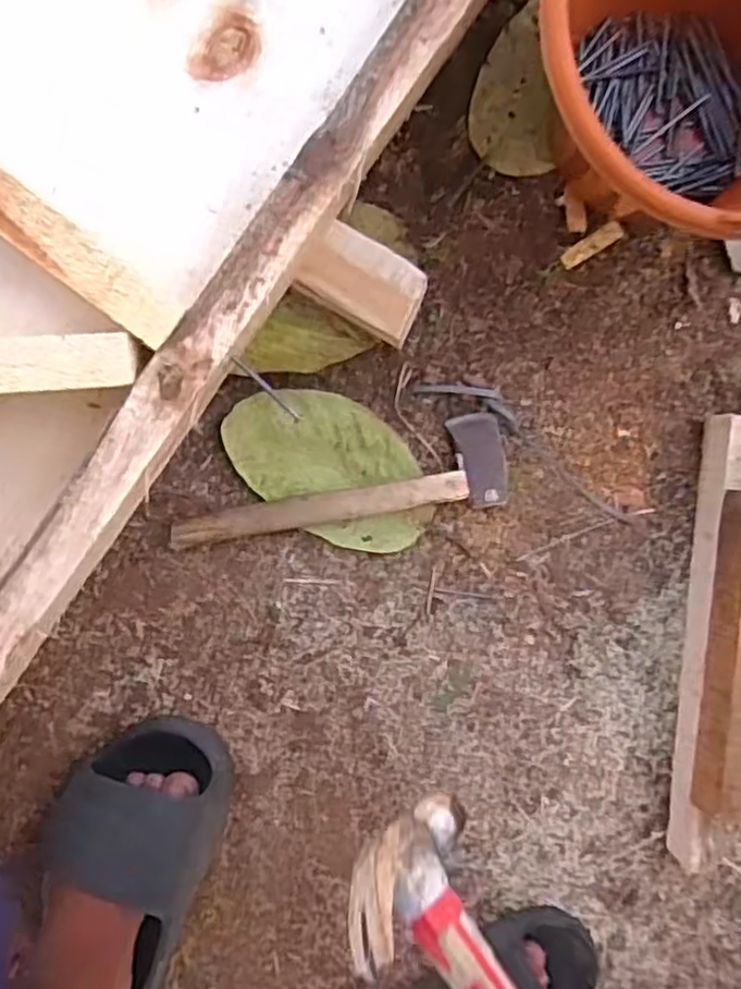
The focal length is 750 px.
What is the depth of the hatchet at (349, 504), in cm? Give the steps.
Edge pixels: (171, 527), (506, 483)
True size ~ 26.5 cm
Size in the image = sqrt((506 - 171)**2 + (527 - 483)**2) = 338 px
Distance from the camera = focal length * true size / size in the image = 750 * 26.5 / 338 = 58.8 cm
